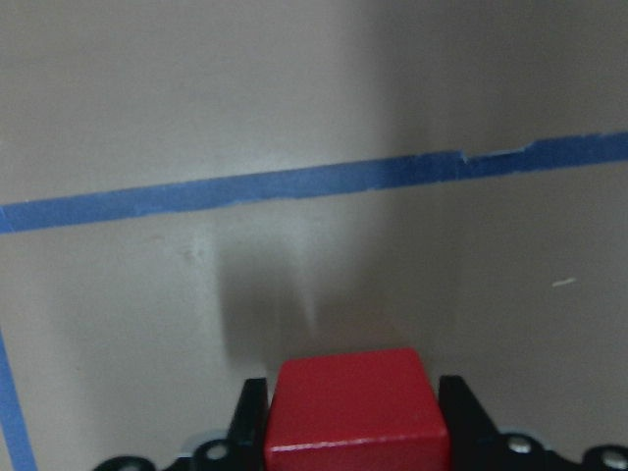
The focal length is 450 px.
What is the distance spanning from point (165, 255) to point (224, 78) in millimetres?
63

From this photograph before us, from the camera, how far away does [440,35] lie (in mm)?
141

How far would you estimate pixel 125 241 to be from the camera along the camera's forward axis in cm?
15.8

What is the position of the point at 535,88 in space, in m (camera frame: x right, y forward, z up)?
(0.069, 0.143, 0.047)

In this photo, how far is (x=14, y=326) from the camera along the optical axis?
16.6cm

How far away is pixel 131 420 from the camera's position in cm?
17.2

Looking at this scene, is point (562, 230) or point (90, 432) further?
point (90, 432)

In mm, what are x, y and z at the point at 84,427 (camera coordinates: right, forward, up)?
(-89, 174, -73)

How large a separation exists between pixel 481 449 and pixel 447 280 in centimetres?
6.2

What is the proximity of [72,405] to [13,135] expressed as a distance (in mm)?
100

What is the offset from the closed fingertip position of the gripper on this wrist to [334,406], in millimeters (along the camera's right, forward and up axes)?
(-8, -35, 11)

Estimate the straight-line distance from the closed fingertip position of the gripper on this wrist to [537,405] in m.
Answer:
0.068

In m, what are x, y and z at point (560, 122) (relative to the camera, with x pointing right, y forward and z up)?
(0.078, 0.145, 0.037)

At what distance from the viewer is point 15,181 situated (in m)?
0.155

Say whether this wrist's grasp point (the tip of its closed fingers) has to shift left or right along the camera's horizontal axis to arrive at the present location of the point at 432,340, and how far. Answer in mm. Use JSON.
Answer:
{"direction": "right", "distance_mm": 29}

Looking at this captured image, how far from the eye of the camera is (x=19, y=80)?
14.8cm

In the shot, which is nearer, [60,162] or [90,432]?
[60,162]

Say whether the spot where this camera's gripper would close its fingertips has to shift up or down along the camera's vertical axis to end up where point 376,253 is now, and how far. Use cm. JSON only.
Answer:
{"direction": "up", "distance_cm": 5.2}

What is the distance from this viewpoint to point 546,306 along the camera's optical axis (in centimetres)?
15.8

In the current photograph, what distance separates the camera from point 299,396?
13.2 cm

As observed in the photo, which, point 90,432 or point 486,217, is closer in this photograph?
point 486,217

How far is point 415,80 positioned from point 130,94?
9.2cm

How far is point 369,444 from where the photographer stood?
4.39 inches

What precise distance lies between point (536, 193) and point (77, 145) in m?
0.153

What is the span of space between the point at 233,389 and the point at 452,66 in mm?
135
